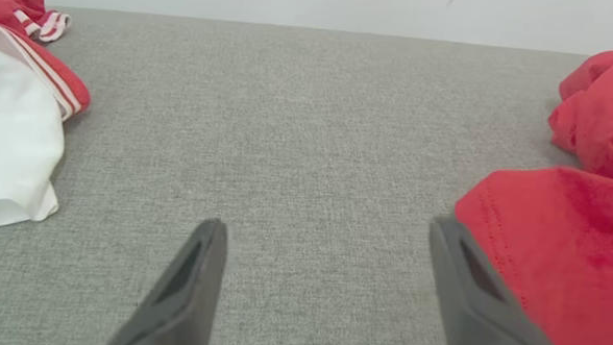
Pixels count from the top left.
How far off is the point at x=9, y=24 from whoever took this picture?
0.298 m
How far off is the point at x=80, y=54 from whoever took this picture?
0.356 m
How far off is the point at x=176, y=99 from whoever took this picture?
0.309 m
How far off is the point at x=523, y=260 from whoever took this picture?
0.206 m
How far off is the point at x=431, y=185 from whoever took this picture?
0.261 m
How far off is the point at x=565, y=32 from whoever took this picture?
0.677 m
